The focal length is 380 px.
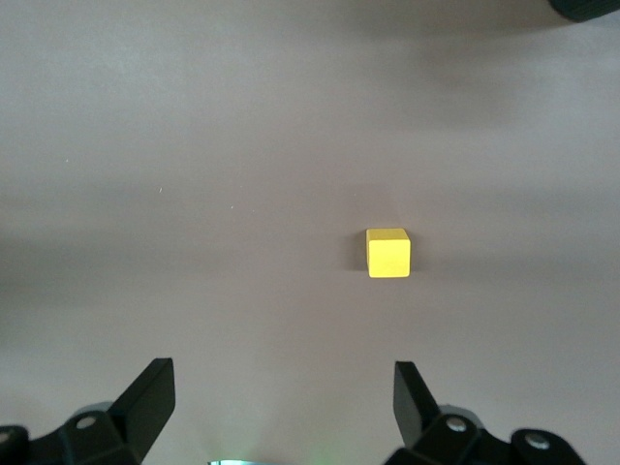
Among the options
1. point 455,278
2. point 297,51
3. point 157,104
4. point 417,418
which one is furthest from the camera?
point 455,278

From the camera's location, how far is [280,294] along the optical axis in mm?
538

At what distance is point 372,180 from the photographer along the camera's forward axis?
479 millimetres

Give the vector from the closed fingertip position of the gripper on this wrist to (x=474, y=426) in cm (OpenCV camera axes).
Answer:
(5.5, -0.7, -6.1)

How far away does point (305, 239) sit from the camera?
51.0 centimetres

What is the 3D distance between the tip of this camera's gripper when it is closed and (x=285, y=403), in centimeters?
48.3

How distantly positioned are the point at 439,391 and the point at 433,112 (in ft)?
1.34

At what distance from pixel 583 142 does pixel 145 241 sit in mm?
581

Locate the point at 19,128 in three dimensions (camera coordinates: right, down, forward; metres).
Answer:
(-0.386, -0.139, 0.490)

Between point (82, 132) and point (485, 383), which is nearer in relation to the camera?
point (82, 132)

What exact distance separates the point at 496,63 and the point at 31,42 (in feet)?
1.83

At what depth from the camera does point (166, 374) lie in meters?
0.14

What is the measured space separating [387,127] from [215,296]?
333 mm

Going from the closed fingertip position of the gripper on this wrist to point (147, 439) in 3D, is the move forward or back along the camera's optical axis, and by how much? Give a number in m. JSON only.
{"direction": "back", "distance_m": 0.040}

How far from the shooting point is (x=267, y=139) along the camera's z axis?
0.47 metres

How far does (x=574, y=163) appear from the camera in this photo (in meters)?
0.46

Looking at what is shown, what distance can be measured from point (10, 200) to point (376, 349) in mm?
564

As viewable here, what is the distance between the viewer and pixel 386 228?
1.633 feet

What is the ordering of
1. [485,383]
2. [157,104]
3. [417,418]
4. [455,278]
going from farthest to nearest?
[485,383], [455,278], [157,104], [417,418]

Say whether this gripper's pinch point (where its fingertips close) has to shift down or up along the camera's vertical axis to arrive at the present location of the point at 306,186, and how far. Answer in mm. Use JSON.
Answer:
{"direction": "up", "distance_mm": 121}

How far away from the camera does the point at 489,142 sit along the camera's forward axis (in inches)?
17.93

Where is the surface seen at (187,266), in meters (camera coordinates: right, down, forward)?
(-0.178, 0.047, 0.534)

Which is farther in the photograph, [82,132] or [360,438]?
[360,438]

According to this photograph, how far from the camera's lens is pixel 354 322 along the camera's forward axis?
0.54 metres

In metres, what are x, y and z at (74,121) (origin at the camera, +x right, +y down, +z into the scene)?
(-0.310, -0.146, 0.482)

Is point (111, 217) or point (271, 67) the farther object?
point (111, 217)

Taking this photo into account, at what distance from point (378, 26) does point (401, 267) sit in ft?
0.93
